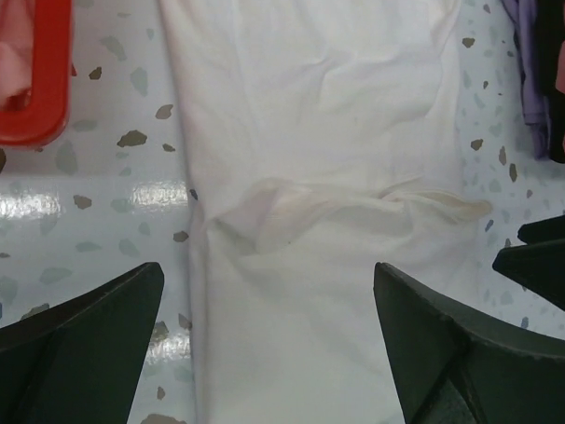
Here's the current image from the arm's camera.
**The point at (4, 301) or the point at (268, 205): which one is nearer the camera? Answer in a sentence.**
Out of the point at (4, 301) and the point at (268, 205), closest to the camera is the point at (4, 301).

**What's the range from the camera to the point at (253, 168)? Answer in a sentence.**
The distance from the camera to the point at (253, 168) is 27.6 cm.

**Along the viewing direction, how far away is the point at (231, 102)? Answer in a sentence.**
The distance from the camera to the point at (231, 102) comes out to 27.2 cm.

